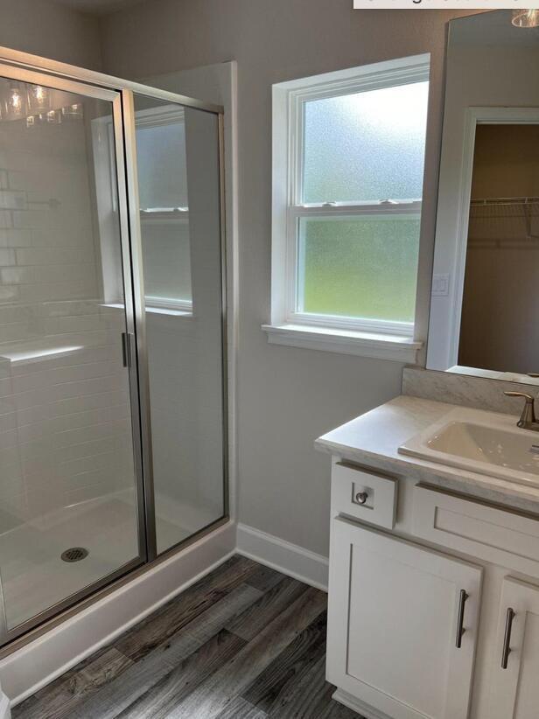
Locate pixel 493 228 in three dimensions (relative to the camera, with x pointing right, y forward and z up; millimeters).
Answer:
(712, 1726, 417)

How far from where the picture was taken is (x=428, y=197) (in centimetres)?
181

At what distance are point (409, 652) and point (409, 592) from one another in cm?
18

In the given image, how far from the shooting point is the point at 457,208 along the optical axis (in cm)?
176

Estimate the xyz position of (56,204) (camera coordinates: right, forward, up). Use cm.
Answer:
(-88, 225, 64)

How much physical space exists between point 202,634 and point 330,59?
2180 millimetres

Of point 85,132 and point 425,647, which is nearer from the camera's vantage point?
point 425,647

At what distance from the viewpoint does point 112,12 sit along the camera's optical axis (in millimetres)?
2547

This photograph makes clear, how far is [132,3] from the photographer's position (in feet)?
7.98

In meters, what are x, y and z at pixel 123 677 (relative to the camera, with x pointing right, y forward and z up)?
(-0.50, 1.86, -1.09)

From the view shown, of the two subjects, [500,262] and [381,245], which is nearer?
[500,262]

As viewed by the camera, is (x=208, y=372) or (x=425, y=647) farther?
(x=208, y=372)

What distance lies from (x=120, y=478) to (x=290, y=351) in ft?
3.14

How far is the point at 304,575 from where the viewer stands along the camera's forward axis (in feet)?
7.82

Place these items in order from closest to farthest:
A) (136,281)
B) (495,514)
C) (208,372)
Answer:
(495,514), (136,281), (208,372)

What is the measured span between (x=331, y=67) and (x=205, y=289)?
39.4 inches

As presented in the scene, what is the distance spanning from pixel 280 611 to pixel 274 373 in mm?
969

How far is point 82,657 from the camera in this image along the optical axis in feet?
6.35

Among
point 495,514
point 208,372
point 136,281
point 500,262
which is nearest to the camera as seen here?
point 495,514

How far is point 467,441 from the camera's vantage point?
5.43 ft

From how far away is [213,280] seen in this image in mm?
2396

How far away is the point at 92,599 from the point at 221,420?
91cm

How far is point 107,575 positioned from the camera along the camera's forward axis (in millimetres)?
2137
